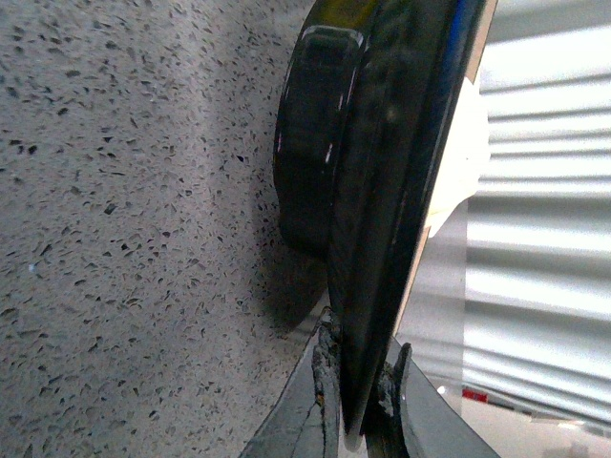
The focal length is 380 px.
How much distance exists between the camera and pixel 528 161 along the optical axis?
524mm

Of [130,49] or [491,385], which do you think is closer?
[130,49]

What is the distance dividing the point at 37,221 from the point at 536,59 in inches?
22.52

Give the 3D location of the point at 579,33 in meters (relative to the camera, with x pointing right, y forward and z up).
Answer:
(0.331, 0.457, 0.243)

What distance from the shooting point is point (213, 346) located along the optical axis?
135 millimetres

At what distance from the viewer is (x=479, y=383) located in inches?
26.10

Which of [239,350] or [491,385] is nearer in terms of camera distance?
[239,350]

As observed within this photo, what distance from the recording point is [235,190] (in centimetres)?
14.1

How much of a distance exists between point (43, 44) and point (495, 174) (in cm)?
58.1

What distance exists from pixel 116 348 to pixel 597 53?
1.887ft

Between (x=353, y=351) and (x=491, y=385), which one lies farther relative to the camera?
(x=491, y=385)

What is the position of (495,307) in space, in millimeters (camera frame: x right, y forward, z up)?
(315, 631, -123)

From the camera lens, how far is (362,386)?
72 mm

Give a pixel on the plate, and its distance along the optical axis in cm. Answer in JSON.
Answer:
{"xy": [383, 143], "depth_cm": 6.4}

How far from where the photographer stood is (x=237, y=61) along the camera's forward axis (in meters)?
0.139

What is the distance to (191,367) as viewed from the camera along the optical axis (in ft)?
0.417

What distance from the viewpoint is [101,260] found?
0.099m

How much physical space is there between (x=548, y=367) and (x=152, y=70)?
2.284 ft
